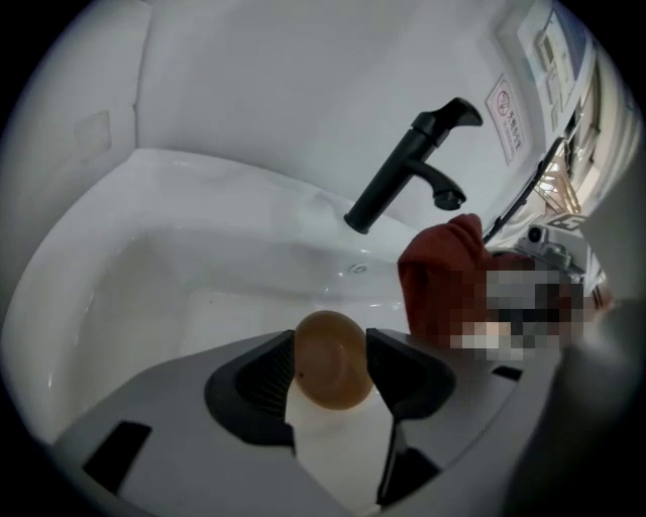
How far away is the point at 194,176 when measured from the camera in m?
0.140

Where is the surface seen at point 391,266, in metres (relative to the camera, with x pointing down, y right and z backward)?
(0.017, 0.108, -0.239)

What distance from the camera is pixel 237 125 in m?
0.163

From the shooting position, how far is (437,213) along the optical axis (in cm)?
36.4

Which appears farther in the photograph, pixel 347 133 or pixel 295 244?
pixel 347 133

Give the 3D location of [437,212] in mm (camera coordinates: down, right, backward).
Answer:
(-122, 314, -361)

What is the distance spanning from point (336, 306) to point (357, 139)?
0.284 m

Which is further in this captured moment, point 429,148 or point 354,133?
point 354,133

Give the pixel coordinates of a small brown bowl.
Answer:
(330,358)

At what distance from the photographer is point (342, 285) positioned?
23.6 centimetres

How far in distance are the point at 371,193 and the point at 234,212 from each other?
0.169 metres

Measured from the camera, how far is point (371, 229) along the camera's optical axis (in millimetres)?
250

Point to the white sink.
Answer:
(193,294)

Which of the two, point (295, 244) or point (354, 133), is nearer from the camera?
point (295, 244)

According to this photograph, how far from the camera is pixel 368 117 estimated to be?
0.186 meters

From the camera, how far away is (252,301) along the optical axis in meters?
0.194

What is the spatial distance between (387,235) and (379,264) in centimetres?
7.0

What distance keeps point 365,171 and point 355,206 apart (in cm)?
10.1

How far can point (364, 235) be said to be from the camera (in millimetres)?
230
